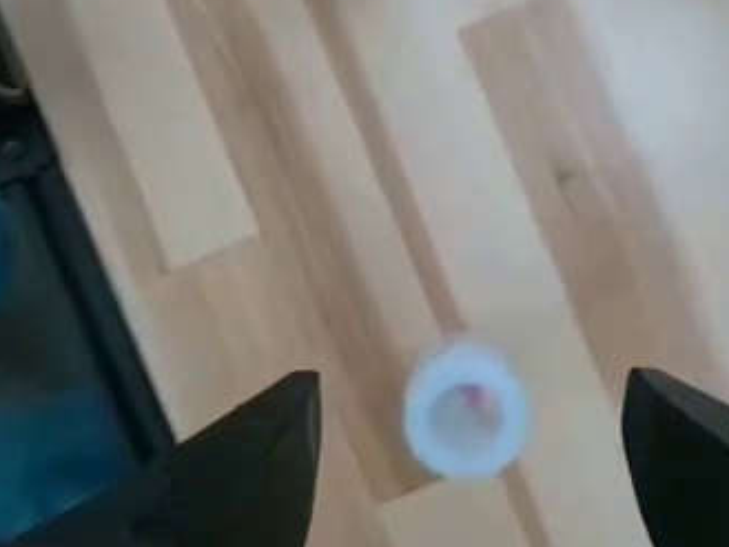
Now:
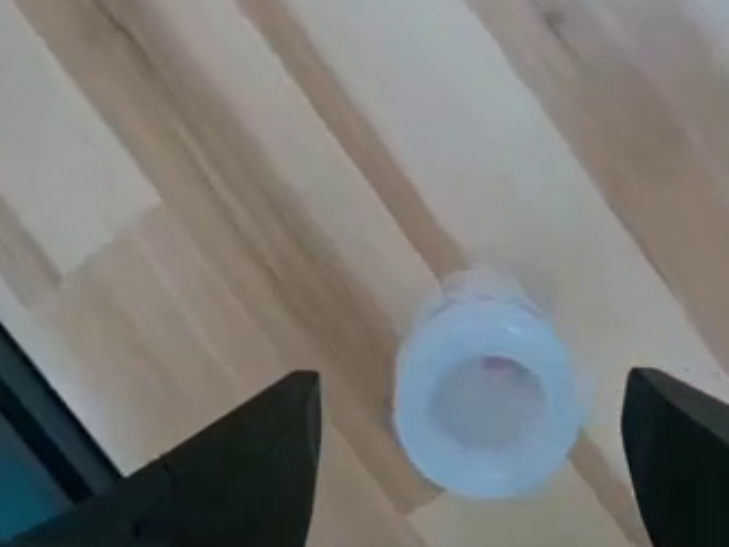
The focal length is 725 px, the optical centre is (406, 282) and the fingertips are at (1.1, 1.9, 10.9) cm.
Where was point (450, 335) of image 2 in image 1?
[453, 367]
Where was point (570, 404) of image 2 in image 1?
[519, 431]
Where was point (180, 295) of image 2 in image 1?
[253, 305]
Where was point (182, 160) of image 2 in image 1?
[281, 210]
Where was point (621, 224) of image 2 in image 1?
[580, 329]
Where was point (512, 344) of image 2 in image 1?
[493, 382]
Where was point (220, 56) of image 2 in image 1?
[327, 145]
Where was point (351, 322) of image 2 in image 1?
[374, 351]
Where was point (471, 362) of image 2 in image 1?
[462, 388]
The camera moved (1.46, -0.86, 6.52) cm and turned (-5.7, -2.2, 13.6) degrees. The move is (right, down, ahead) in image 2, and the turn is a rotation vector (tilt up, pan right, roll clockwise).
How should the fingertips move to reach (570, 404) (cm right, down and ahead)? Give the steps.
In image 1: (519, 431)
Lens distortion: small
Corrected for the turn = (519, 431) rotated by (5.7, 2.2, -13.6) degrees = (569, 325)
Disparity in y = 325 - 404 = -79 px
Pixels from centre = 325 - 282 = 43 px
Depth = (focal length × move down - pixels from centre × move ahead) / disparity = (725 × (-0.86) - 43 × 6.52) / (-79) = (-623.5 - 280.36) / (-79) = -903.86 / (-79) = 11.4 cm
Right of the camera = (x - centre x) × depth / focal length = (570 - 406) × 11.4 / 725 = 2.6 cm
Down from the camera = (y - centre y) × depth / focal length = (404 - 282) × 11.4 / 725 = 1.9 cm
From the fingertips = (right, down, depth) - fingertips = (2.6, 1.9, 11.4) - (1.1, 1.9, 10.9) = (1.5, 0.0, 0.5) cm
Between the fingers? yes
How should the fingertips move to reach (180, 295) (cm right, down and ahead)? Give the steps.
In image 1: (253, 305)
Lens distortion: small
Corrected for the turn = (253, 305) rotated by (5.7, 2.2, -13.6) degrees = (283, 265)
Disparity in x = 283 - 180 = 103 px
Pixels from centre = 283 - 406 = -123 px
Depth = (focal length × move right - pixels from centre × move ahead) / disparity = (725 × 1.46 - (-123) × 6.52) / 103 = (1058.5 - (-801.96)) / 103 = 1860.46 / 103 = 18.1 cm
Right of the camera = (x - centre x) × depth / focal length = (180 - 406) × 18.1 / 725 = -5.6 cm
Down from the camera = (y - centre y) × depth / focal length = (295 - 282) × 18.1 / 725 = 0.3 cm
From the fingertips = (right, down, depth) - fingertips = (-5.6, 0.3, 18.1) - (1.1, 1.9, 10.9) = (-6.7, -1.6, 7.2) cm
Between the fingers? no
